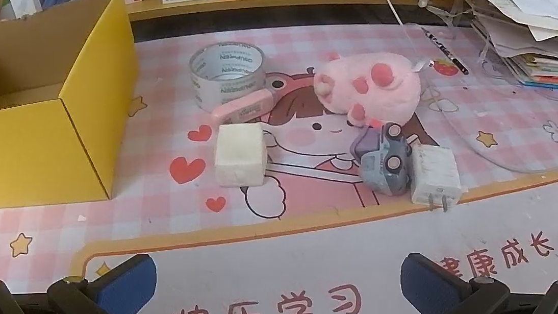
How wide is the white foam block at pixel x=239, y=143 where the fingers would close on it?
1: 0.045 m
2: 0.024 m
1
Of the two, the yellow cardboard box and the white foam block at pixel x=239, y=143, which one is farther back?
1: the yellow cardboard box
2: the white foam block
2
Estimate, in the real 3D scene, the distance from the pink plush toy at pixel x=375, y=88 to the yellow cardboard box at pixel x=18, y=118.
1: 0.520 m
2: 0.310 m
2
